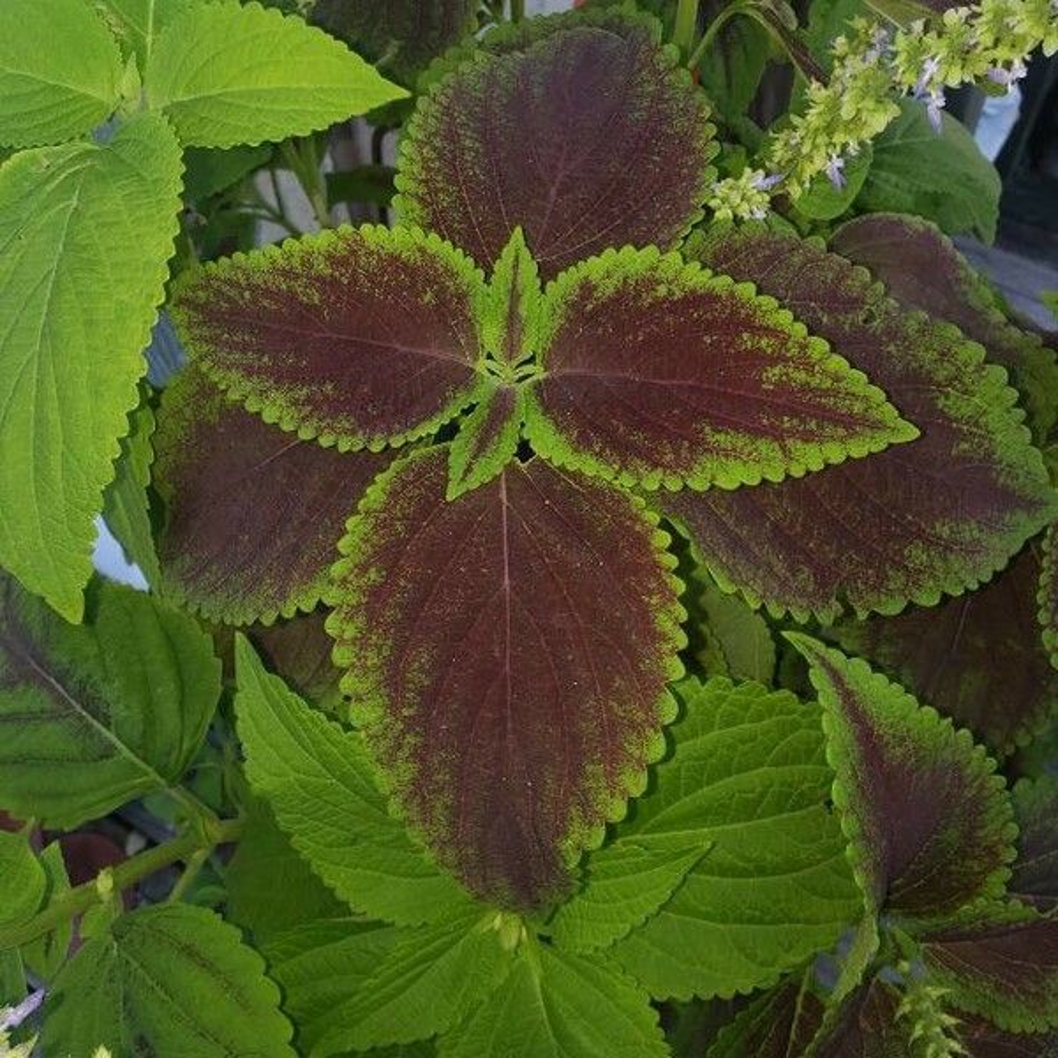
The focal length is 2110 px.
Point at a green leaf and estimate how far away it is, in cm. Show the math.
Pixel: (753, 845)
Opposite edges: (725, 993), (757, 686)
Span in the image = sqrt((757 - 725)**2 + (993 - 686)**2) = 309 px
Real span ~ 7.1 cm
Distance = focal length * real span / span in the image = 2110 * 7.1 / 309 = 48.5 cm
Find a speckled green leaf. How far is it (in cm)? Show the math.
Pixel: (889, 491)
Opposite edges: (819, 244), (910, 600)
Span in the image = sqrt((910 - 819)**2 + (600 - 244)**2) = 367 px
Real span ~ 8.0 cm
Distance = focal length * real span / span in the image = 2110 * 8.0 / 367 = 46.0 cm
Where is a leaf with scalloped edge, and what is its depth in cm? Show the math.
Pixel: (508, 663)
Opposite edges: (445, 448), (536, 903)
Span in the image = sqrt((536 - 445)**2 + (903 - 448)**2) = 464 px
Real span ~ 9.7 cm
Distance = focal length * real span / span in the image = 2110 * 9.7 / 464 = 44.1 cm
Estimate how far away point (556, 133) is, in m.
0.477
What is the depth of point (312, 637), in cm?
52.3
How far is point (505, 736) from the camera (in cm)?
43.5
